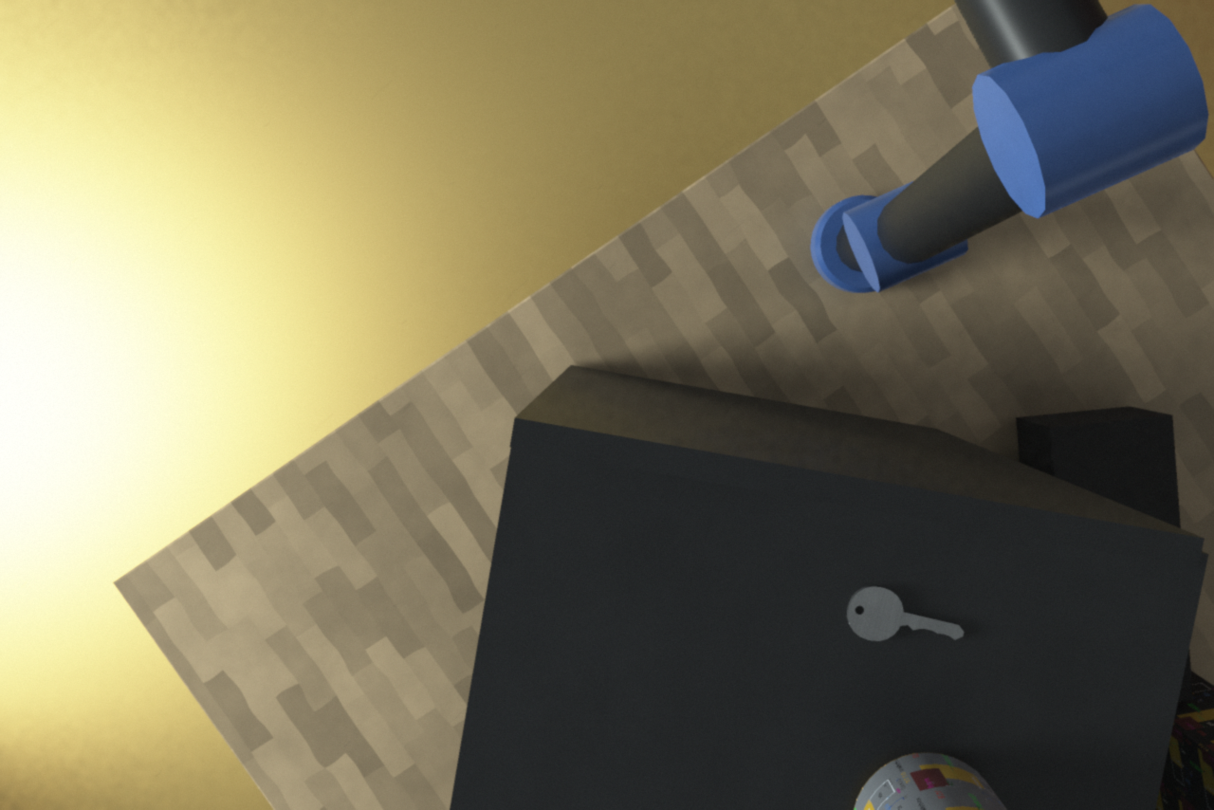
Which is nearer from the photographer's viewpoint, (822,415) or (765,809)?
(765,809)

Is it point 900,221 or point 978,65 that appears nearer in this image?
point 900,221

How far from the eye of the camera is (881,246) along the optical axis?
2.964 feet

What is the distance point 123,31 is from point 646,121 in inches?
29.71

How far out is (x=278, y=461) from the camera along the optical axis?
1990 mm

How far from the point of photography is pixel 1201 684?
3.634 feet

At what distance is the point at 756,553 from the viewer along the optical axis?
608mm

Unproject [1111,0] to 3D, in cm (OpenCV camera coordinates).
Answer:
(70.6, -56.7, 191.9)

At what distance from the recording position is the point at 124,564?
2006mm

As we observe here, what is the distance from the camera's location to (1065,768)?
61.3 cm

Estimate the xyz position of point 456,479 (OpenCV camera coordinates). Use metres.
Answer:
(-0.126, 0.062, 1.149)

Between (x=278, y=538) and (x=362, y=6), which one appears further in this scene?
(x=362, y=6)

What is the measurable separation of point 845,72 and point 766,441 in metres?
1.339

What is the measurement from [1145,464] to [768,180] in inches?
14.53

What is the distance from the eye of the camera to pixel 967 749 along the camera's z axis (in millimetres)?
613

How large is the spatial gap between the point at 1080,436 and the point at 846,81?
0.341 metres

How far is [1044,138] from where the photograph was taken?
0.496 meters

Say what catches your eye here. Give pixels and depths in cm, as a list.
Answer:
- key (890, 616): 60.6 cm
